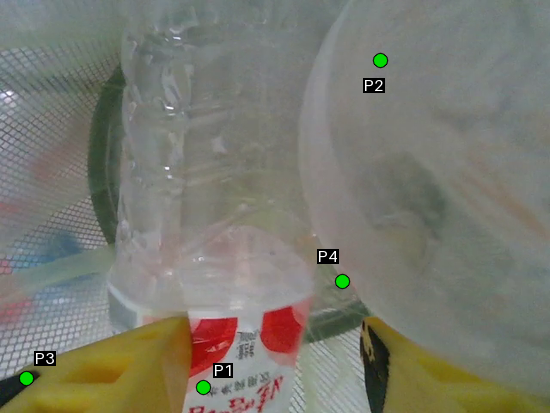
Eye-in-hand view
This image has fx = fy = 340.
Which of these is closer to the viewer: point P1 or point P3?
point P3
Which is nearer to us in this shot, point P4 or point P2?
point P2
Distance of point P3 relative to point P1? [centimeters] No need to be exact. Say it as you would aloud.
five centimetres
